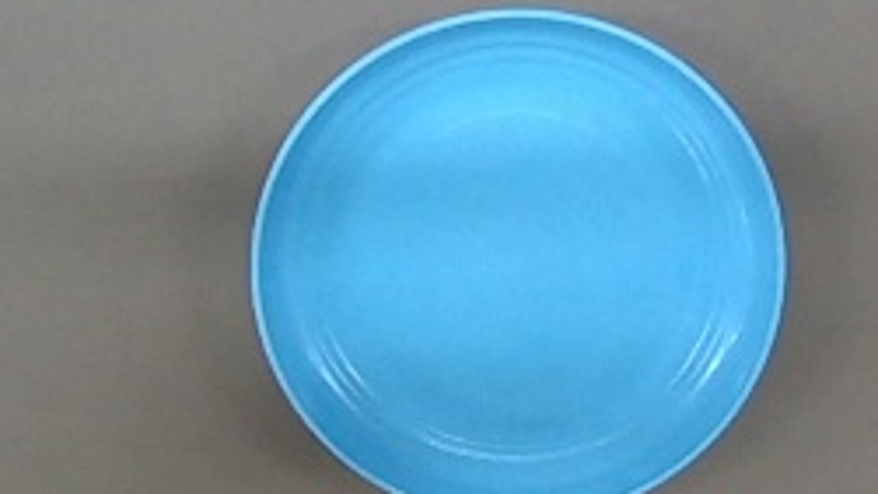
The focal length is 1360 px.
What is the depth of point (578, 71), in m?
0.50
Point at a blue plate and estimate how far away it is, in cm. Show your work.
Pixel: (522, 218)
Endpoints: (253, 266), (785, 266)
Span in the image = 785 - 253 = 532 px
Actual span ≈ 19.8 cm
Depth = focal length * actual span / span in the image = 1360 * 19.8 / 532 = 50.6 cm
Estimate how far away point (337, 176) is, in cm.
50.9
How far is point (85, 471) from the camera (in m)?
0.55
